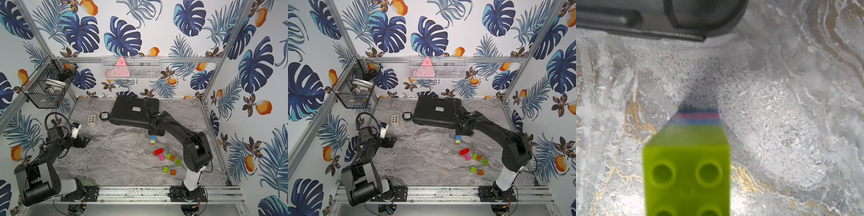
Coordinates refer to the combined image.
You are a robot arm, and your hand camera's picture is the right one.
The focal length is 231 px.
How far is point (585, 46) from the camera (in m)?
0.170
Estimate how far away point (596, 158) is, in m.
0.187
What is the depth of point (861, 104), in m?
0.171
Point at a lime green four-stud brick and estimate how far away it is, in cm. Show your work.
Location: (687, 189)
Endpoints: (644, 178), (729, 178)
Size in the image = 729 - 644 = 85 px
Actual size: about 3.0 cm
Depth = focal length * actual size / size in the image = 231 * 3.0 / 85 = 8.2 cm
